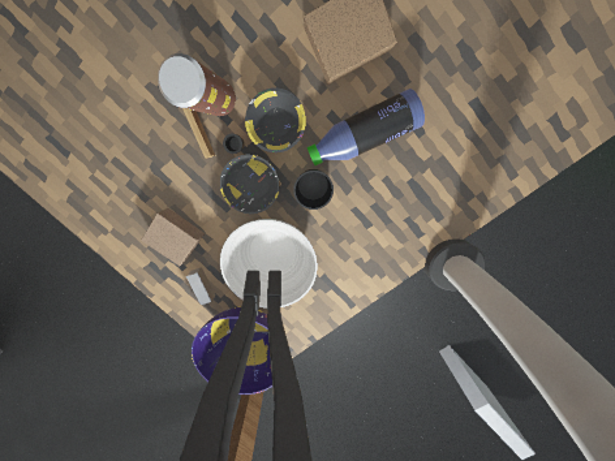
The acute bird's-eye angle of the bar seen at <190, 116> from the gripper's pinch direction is 68°.
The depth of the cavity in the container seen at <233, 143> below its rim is 1.9 cm.
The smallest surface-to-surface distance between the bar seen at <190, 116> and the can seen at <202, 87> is 1.7 cm.
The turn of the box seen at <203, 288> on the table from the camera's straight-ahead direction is 19°.
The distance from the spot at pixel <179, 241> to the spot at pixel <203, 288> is 10.1 cm.
